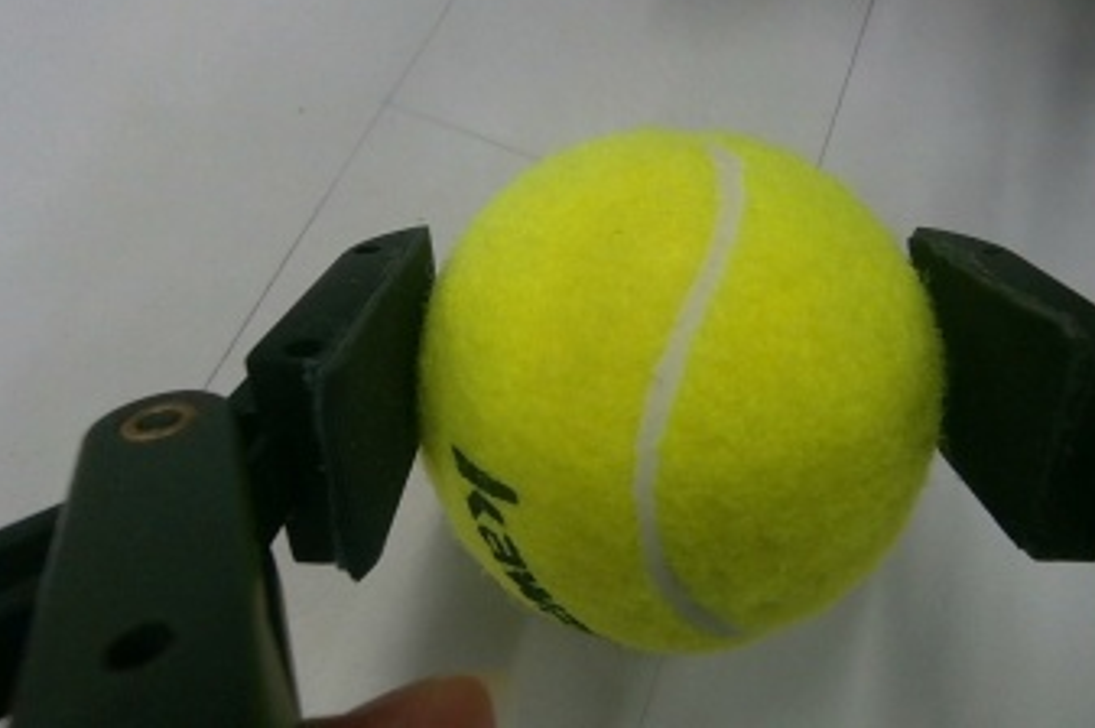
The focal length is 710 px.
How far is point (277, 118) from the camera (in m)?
0.148
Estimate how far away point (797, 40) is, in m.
0.173
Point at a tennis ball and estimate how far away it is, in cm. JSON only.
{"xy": [677, 411], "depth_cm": 7.1}
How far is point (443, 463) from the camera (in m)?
0.077
